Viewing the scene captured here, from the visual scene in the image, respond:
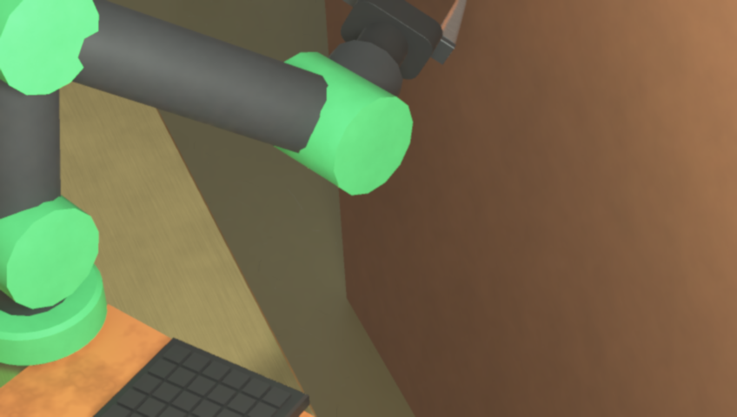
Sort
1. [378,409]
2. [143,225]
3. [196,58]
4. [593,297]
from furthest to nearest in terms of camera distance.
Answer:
1. [378,409]
2. [593,297]
3. [143,225]
4. [196,58]

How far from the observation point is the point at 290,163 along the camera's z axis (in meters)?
2.894

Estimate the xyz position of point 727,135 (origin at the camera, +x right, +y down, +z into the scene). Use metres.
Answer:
(0.270, -0.055, 1.331)

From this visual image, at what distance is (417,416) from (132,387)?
110.3 cm

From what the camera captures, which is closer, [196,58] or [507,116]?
[196,58]

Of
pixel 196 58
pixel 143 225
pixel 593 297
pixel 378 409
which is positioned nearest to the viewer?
pixel 196 58

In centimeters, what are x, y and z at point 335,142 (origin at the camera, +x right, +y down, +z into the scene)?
(-2.6, -5.1, 137.6)

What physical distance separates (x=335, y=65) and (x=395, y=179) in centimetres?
78.7

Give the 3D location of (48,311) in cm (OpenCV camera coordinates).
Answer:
(-25.3, 8.1, 140.0)

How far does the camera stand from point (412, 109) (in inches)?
81.45

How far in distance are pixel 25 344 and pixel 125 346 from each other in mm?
80

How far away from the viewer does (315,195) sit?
2826 mm

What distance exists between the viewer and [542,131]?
1.691 meters

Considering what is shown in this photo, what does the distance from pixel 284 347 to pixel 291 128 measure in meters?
1.204

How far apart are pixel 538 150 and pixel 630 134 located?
22.4cm

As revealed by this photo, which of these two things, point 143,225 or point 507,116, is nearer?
point 143,225

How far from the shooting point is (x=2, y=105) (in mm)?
1288

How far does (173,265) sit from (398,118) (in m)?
0.236

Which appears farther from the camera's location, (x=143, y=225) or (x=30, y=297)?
(x=143, y=225)

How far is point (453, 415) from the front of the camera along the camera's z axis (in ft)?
7.390

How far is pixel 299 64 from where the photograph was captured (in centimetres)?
142.6

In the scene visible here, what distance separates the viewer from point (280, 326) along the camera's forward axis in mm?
2591

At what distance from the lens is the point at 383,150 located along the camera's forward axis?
1418mm
